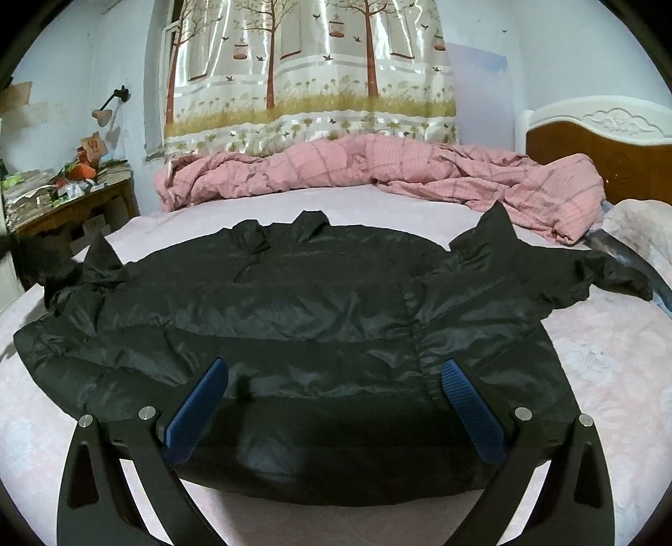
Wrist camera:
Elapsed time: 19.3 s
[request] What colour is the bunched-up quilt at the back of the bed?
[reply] The bunched-up quilt is pink.
[request] From where the camera is, is point x=190, y=166 the more distant one compared to point x=549, y=292?
[reply] Yep.
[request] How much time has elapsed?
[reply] The elapsed time is 19.3 s.
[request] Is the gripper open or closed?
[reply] It is open.
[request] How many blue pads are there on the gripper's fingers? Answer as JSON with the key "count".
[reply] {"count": 2}
[request] distance from camera to the tree-patterned curtain at pixel x=311, y=76 (mm)? A rough figure will do. Number only.
[reply] 884
[request] What distance separates the pink checked quilt at pixel x=378, y=172 from the camera (mm)? A rough figure will do. Number only.
[reply] 859
